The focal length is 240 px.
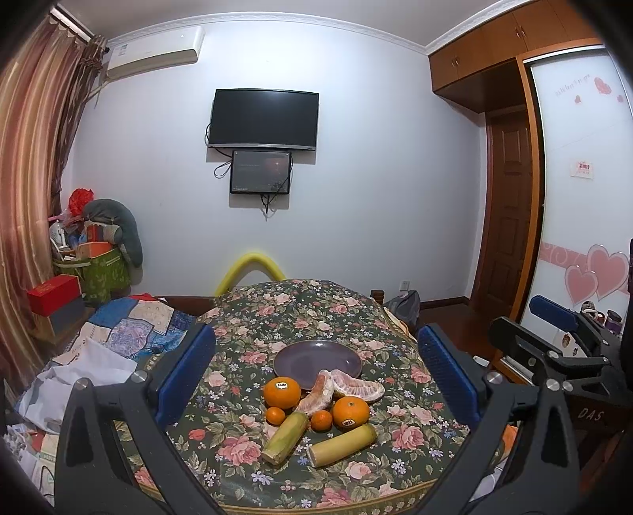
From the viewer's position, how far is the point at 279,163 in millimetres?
1499

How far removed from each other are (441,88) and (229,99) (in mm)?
1740

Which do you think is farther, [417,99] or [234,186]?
[417,99]

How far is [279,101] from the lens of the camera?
140.2 cm

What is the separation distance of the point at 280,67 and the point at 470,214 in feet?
6.973

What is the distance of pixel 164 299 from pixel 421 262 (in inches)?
76.88

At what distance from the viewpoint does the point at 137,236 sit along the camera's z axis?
1382 millimetres

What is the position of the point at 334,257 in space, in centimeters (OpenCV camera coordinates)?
(12.9, 1.3, 181.5)

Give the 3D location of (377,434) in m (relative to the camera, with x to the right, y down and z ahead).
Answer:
(0.100, 0.295, 0.312)

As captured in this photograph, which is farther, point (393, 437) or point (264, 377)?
point (264, 377)

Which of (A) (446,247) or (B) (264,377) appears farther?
(A) (446,247)

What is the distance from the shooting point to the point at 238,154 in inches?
56.17

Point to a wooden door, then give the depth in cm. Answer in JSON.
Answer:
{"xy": [506, 222], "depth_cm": 169.2}

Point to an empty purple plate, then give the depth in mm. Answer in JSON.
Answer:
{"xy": [317, 359], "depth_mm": 530}

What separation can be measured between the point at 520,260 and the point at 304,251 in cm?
184.4

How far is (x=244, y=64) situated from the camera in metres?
1.327

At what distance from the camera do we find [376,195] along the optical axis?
1776 millimetres

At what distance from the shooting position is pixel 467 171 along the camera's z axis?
192.2 centimetres

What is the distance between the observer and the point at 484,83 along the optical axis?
119.0cm

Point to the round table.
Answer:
(245,472)
